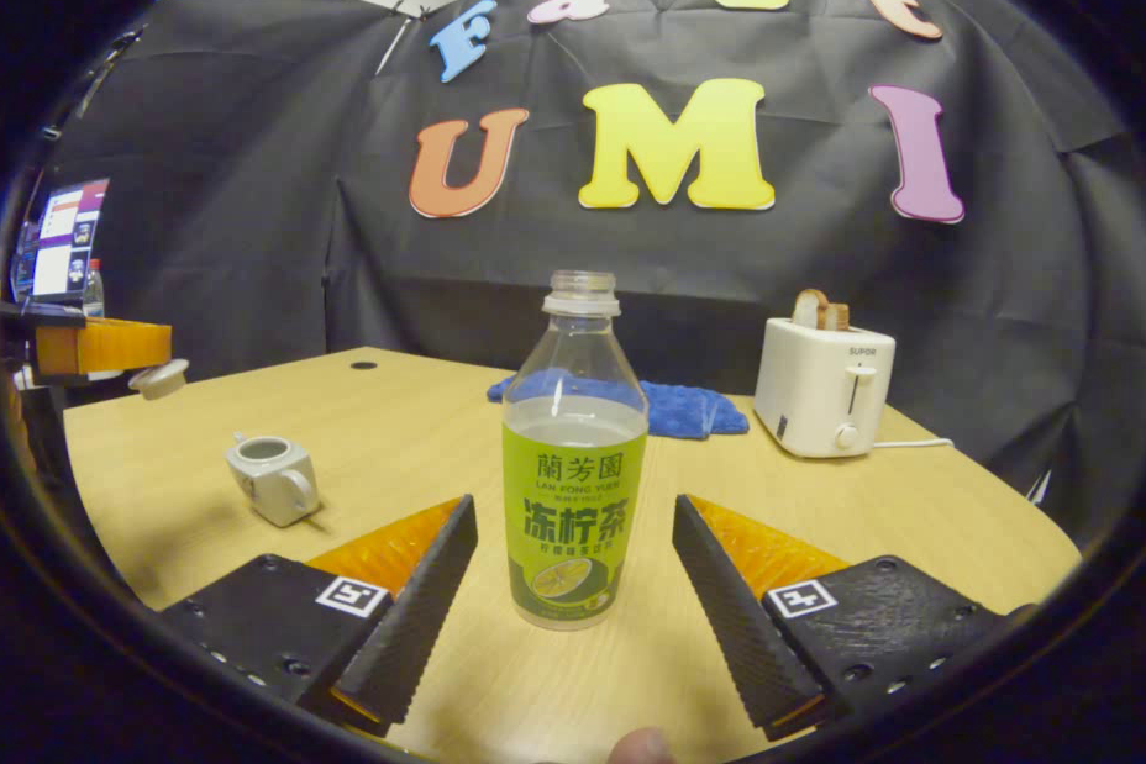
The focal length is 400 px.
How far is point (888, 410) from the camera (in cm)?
50.5
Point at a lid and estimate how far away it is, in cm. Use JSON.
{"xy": [581, 296], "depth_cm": 14.6}
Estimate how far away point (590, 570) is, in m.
0.141
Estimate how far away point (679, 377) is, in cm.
66.9
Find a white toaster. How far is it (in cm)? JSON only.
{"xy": [821, 385], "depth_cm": 36.4}
